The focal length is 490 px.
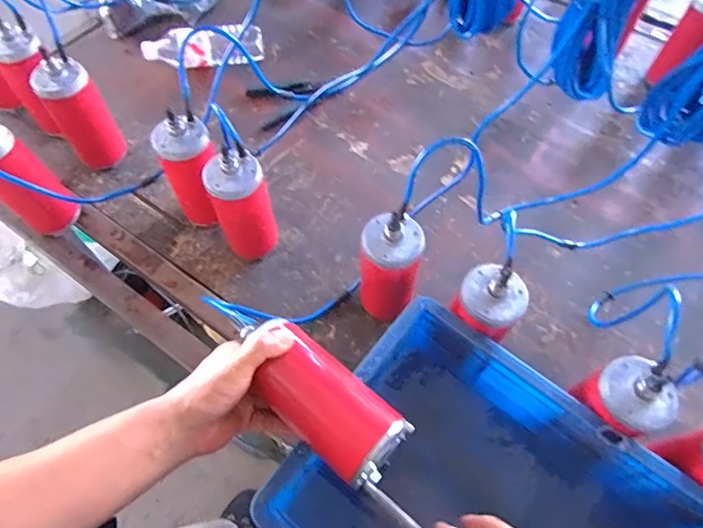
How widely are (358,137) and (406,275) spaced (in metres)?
0.356

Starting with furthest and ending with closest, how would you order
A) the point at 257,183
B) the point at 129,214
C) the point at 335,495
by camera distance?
the point at 335,495, the point at 129,214, the point at 257,183

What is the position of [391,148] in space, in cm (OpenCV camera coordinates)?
(7.1, -20.3, 87.2)

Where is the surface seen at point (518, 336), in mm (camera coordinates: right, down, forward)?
(240, 104, 710)

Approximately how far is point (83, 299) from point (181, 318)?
40.3 cm

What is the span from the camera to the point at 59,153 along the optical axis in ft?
2.830

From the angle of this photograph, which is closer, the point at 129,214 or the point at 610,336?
the point at 610,336

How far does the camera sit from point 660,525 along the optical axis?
1.697 feet

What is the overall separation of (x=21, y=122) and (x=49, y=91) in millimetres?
228

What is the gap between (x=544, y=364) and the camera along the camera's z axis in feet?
2.245

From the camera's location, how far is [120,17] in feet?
3.211

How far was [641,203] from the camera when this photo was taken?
32.16 inches

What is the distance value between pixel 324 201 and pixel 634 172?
1.759ft

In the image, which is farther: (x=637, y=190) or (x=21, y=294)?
(x=21, y=294)

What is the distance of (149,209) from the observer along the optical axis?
80.7cm

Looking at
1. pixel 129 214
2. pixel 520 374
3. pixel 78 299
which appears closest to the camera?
pixel 520 374

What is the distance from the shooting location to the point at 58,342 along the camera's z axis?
1.507 meters

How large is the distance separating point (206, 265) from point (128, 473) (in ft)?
1.285

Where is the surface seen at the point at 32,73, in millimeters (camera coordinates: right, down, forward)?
(-450, -268, 698)

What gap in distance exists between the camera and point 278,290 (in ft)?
2.456

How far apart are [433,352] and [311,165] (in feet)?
1.327

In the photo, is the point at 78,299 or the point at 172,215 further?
the point at 78,299

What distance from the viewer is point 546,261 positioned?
75.7cm
